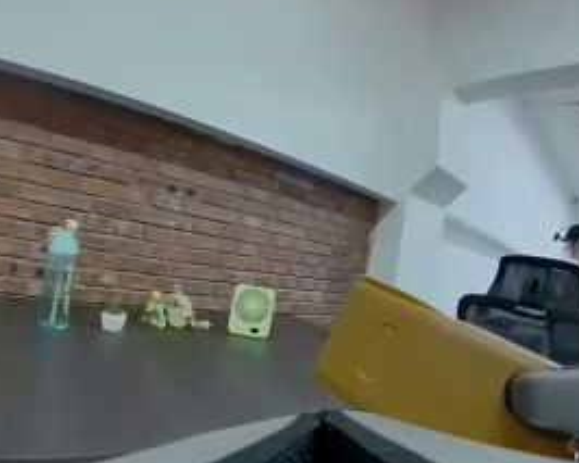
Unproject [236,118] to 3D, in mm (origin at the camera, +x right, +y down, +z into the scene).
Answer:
(-197, -411, 1172)

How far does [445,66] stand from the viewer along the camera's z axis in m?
1.751

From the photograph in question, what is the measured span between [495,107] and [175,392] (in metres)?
3.232

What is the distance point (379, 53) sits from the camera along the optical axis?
1601 millimetres

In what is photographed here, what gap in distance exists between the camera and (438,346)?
164 mm

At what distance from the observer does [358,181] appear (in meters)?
1.538

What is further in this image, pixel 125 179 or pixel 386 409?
pixel 125 179

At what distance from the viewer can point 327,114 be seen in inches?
55.72

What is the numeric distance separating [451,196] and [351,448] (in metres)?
2.008

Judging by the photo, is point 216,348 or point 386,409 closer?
point 386,409

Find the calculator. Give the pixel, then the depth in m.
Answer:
(425, 361), 0.165 m

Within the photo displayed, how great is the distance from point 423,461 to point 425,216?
6.177ft

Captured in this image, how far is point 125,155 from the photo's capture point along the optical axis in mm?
1088

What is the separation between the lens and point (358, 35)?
4.938 feet

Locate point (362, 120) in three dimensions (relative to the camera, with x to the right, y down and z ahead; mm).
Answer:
(347, -547, 1541)

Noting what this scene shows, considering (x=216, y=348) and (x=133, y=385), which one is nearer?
(x=133, y=385)

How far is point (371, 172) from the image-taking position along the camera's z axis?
5.193ft

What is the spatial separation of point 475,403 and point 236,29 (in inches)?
53.17
